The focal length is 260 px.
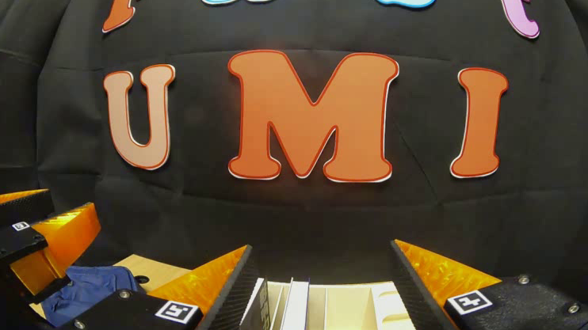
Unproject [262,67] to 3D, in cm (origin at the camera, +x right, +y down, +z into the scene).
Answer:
(-6.8, -22.8, 49.1)

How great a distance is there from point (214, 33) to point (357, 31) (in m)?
0.332

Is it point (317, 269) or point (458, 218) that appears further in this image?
point (317, 269)

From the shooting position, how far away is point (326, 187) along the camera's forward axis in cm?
54.9

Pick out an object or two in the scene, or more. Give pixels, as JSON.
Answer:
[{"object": "dark blue schoolbag", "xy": [85, 292]}]

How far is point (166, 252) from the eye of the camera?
2.223 feet

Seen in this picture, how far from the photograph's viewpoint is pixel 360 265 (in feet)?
2.024

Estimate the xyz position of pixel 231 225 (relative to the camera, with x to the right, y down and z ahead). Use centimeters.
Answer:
(-16.1, 17.6, 61.9)

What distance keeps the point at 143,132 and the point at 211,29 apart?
34.2cm

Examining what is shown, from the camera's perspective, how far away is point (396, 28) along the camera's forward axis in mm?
448

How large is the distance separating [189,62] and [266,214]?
0.451 m

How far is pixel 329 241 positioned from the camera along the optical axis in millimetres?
598

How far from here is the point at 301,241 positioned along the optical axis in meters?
0.608

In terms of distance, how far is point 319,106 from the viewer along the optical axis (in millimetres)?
494

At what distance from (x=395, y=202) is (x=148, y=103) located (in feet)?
2.167

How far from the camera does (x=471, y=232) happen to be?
0.542 m
